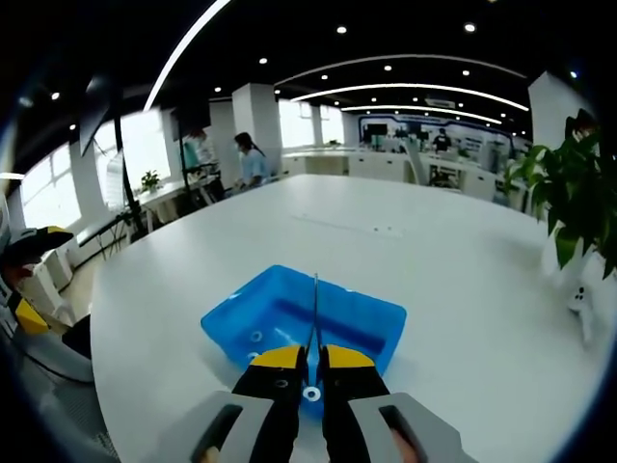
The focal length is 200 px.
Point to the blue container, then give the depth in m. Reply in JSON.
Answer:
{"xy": [385, 331], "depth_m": 0.183}

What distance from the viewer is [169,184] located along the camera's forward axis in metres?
2.40

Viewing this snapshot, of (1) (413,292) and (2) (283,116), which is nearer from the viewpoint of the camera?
(1) (413,292)

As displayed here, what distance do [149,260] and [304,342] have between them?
449 millimetres

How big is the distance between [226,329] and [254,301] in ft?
0.16

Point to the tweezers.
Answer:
(315,307)

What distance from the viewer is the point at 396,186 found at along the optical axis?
2.587 feet

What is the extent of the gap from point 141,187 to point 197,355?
3.34 m

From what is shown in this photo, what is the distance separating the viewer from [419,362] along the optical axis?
6.49 inches

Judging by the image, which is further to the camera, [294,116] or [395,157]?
[294,116]

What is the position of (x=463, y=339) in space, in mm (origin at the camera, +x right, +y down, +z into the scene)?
(179, 110, 173)

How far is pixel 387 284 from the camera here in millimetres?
281

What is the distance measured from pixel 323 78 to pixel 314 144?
7.615 ft

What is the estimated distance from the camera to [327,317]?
8.81 inches

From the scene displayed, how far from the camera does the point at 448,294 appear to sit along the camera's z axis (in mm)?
240

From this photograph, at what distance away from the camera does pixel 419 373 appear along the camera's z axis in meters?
0.15

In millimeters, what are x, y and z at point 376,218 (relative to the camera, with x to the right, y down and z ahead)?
(164, -69, 491)

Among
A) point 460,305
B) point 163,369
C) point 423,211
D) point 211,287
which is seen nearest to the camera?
point 163,369

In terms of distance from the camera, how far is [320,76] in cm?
335.2
